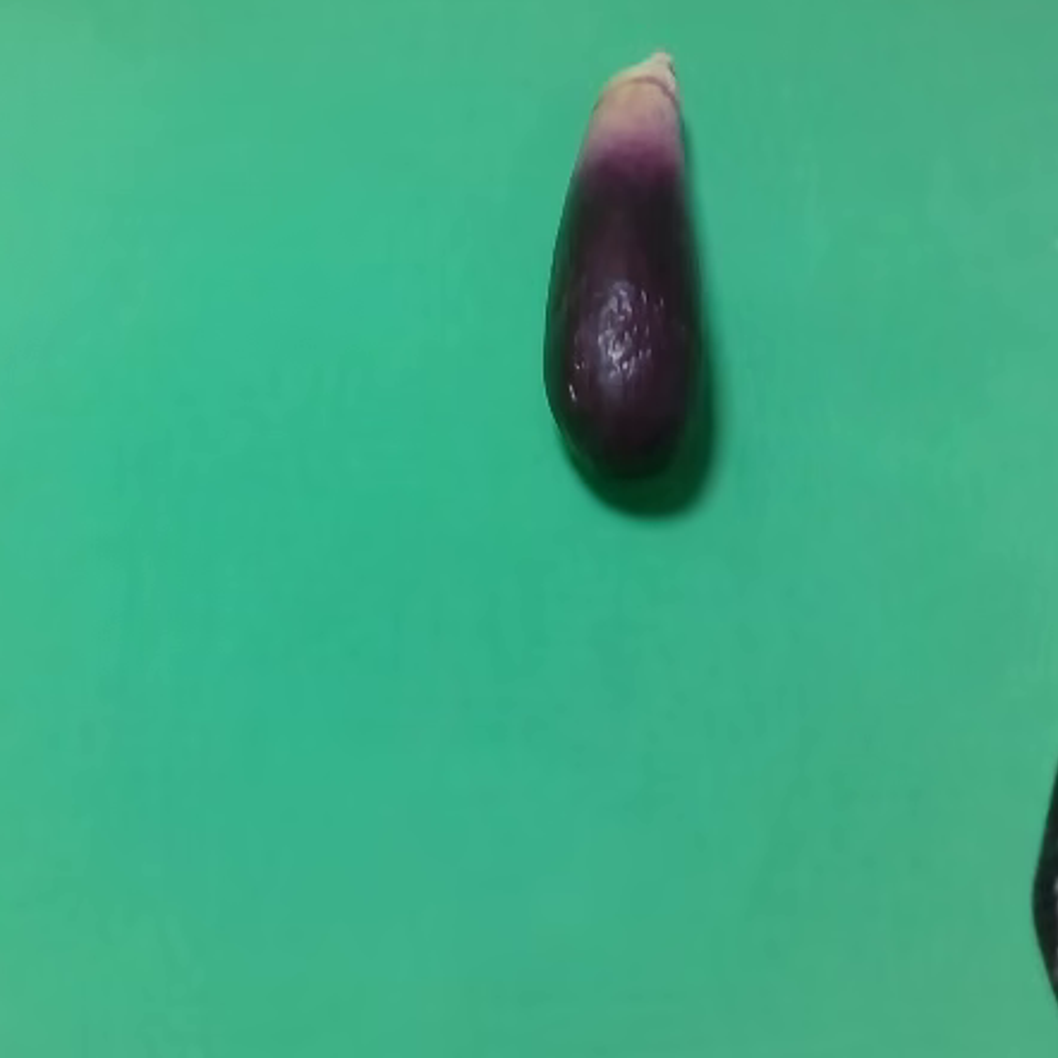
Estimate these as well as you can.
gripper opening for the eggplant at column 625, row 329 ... 0.039 metres.
